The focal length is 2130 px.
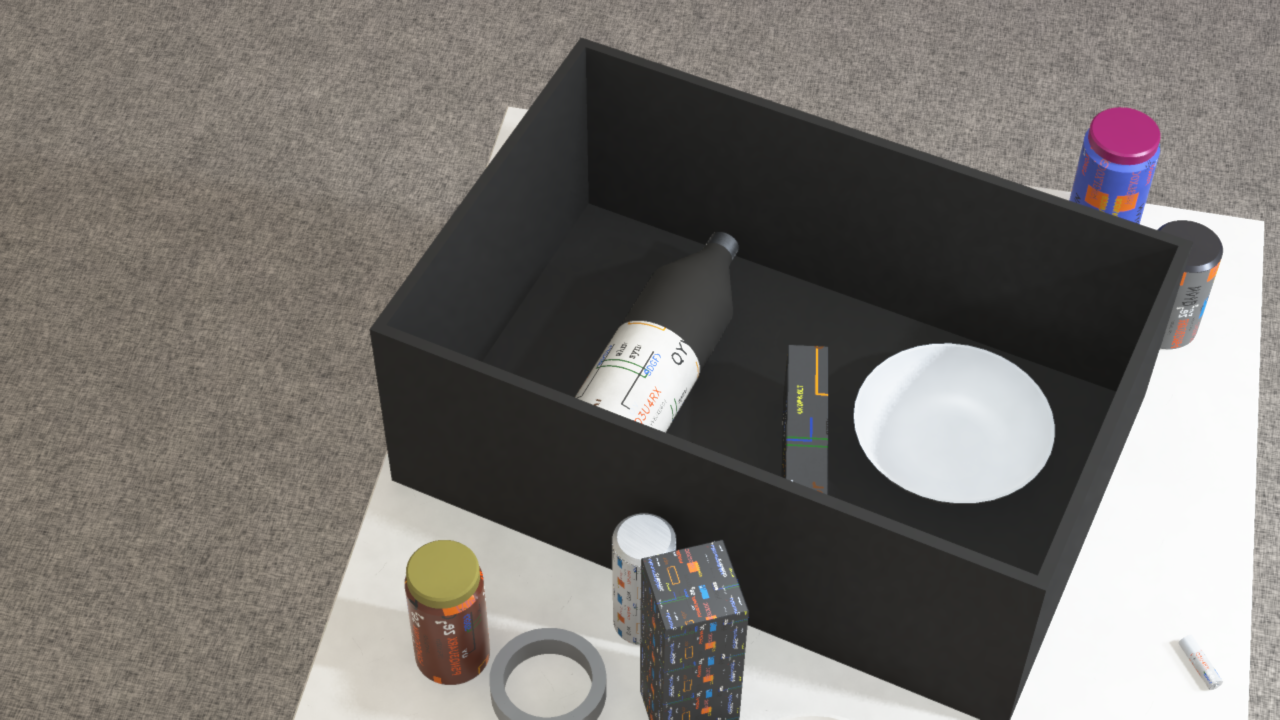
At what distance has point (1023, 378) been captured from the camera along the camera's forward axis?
199.2 centimetres

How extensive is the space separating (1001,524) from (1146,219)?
42.4 cm

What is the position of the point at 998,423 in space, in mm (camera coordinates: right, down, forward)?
(337, 60, 2001)

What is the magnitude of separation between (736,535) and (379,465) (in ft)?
3.624

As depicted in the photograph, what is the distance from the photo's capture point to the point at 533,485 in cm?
186.3

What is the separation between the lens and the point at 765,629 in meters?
1.865

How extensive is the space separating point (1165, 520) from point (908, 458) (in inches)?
9.44

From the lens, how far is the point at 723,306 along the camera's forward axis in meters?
2.014

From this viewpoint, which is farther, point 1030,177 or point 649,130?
point 1030,177

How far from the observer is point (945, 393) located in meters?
2.020

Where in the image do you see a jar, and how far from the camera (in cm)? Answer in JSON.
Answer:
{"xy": [1117, 163], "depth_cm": 203.7}

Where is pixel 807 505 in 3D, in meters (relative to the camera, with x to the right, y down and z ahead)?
(0.134, 0.116, 1.698)

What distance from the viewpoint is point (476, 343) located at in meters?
2.021

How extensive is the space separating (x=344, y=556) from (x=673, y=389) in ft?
2.912

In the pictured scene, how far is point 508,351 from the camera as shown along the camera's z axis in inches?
81.17

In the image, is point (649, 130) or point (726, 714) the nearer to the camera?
point (726, 714)

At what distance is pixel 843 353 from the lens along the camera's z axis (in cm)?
206.2

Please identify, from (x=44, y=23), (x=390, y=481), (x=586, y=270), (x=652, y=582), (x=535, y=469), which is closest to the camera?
(x=652, y=582)
